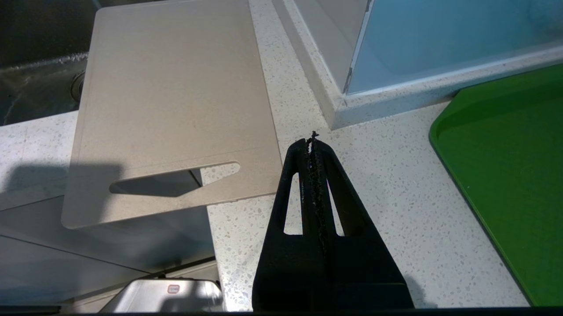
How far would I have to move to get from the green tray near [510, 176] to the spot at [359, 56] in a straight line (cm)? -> 23.6 cm
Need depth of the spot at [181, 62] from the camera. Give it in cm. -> 43.4 cm
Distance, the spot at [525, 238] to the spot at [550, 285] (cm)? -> 4.5 cm
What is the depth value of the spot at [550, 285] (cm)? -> 27.6 cm
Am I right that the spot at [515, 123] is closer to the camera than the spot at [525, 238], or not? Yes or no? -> No
